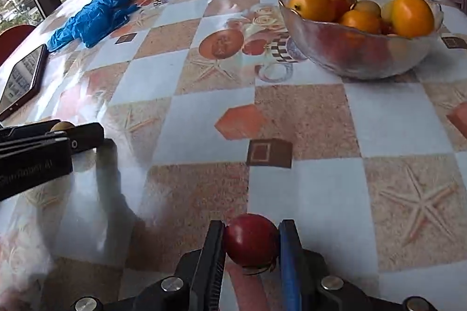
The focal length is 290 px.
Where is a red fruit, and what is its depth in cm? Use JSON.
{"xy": [250, 238], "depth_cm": 11.2}
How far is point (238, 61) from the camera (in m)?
0.226
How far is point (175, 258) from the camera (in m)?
0.136
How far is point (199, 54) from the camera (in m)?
0.243
